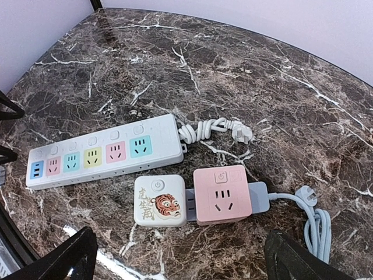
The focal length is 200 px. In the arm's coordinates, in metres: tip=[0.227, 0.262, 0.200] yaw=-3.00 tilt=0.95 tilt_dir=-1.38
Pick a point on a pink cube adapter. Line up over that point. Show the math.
Pink cube adapter: pixel (221, 194)
Spot straight below the gripper: (192, 241)
Error right in the image ≈ 0.035 m
Error up in the image ≈ 0.050 m
Image right, in the arm's axes = (cos(yaw), sin(yaw)) = (cos(-3.00), sin(-3.00)) = (-0.990, -0.141)
Image up, in the arm's axes = (-sin(yaw), cos(yaw)) = (0.141, -0.990)
Move = error right × image right + error up × image up = 0.035 × (-0.990, -0.141) + 0.050 × (0.141, -0.990) = (-0.028, -0.054) m
Target = tip + move = (0.227, 0.262) + (-0.028, -0.054) = (0.199, 0.208) m
Distance to move = √((-0.028)² + (-0.054)²) = 0.061 m
Lined up already (within 0.02 m)? 0.061 ≥ 0.02, so no
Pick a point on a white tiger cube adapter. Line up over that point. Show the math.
White tiger cube adapter: pixel (160, 202)
Spot straight below the gripper: (192, 241)
Error right in the image ≈ -0.030 m
Error up in the image ≈ 0.042 m
Image right, in the arm's axes = (cos(yaw), sin(yaw)) = (cos(-3.00), sin(-3.00)) = (-0.990, -0.141)
Image up, in the arm's axes = (-sin(yaw), cos(yaw)) = (0.141, -0.990)
Move = error right × image right + error up × image up = -0.030 × (-0.990, -0.141) + 0.042 × (0.141, -0.990) = (0.036, -0.037) m
Target = tip + move = (0.227, 0.262) + (0.036, -0.037) = (0.263, 0.225) m
Distance to move = √(0.036² + (-0.037)²) = 0.052 m
Lined up already (within 0.02 m)? 0.052 ≥ 0.02, so no
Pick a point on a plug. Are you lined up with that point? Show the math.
Plug: pixel (306, 195)
Spot straight below the gripper: (192, 241)
Error right in the image ≈ 0.170 m
Error up in the image ≈ 0.047 m
Image right, in the arm's axes = (cos(yaw), sin(yaw)) = (cos(-3.00), sin(-3.00)) = (-0.990, -0.141)
Image up, in the arm's axes = (-sin(yaw), cos(yaw)) = (0.141, -0.990)
Move = error right × image right + error up × image up = 0.170 × (-0.990, -0.141) + 0.047 × (0.141, -0.990) = (-0.162, -0.071) m
Target = tip + move = (0.227, 0.262) + (-0.162, -0.071) = (0.065, 0.191) m
Distance to move = √((-0.162)² + (-0.071)²) = 0.177 m
Lined up (within 0.02 m)? 0.177 ≥ 0.02, so no
